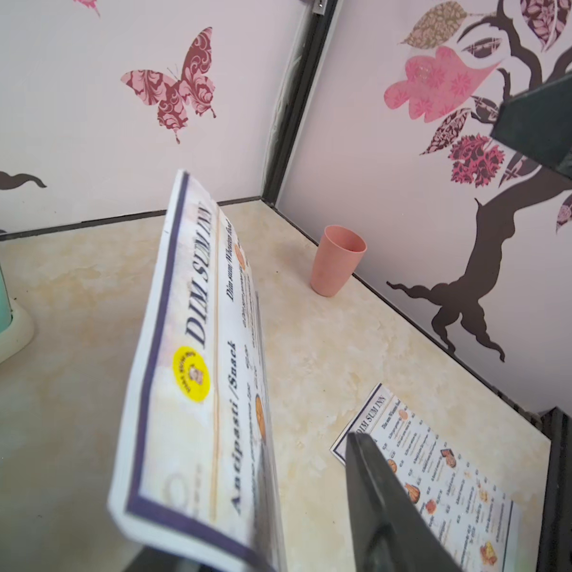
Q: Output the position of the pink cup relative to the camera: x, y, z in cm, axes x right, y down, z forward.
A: (8.5, -2.7, 51.8)
